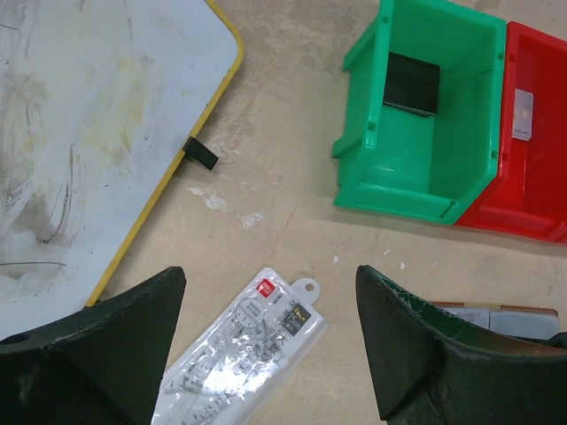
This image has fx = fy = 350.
Question: Tell me whether the green bin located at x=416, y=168 is left or right of the end effector.
Answer: right

Question: For the next grasp on the packaged ruler, shift left or shift right?
Answer: left

Question: gripper has to go right for the black card located at x=412, y=84?
Answer: Yes

Question: Is the gap between the fingertips and the pale card located at x=523, y=115 smaller than 21 cm?
Answer: No

Question: The packaged ruler — how far ahead of the fingertips along the approach axis? Measure in cm. Round it.
Answer: 4

